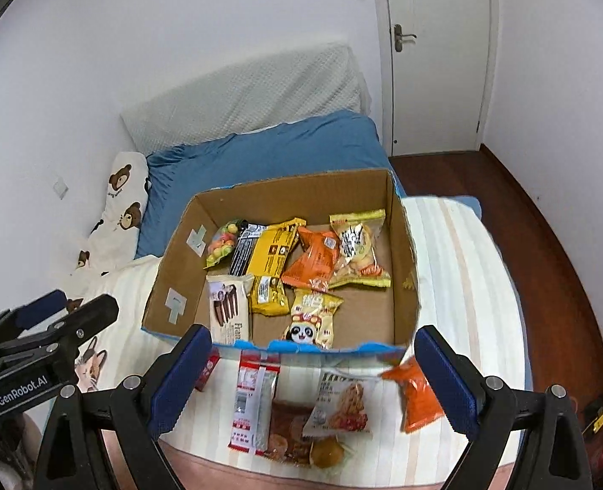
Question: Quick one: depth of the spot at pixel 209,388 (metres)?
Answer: 0.325 m

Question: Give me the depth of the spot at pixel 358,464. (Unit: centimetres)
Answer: 22.8 cm

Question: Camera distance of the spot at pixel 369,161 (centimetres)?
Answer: 106.4 cm

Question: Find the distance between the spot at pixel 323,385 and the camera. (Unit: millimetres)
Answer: 295 mm

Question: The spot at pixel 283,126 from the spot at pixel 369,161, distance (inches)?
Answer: 24.6 in

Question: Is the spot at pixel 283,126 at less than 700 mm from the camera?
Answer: Nope

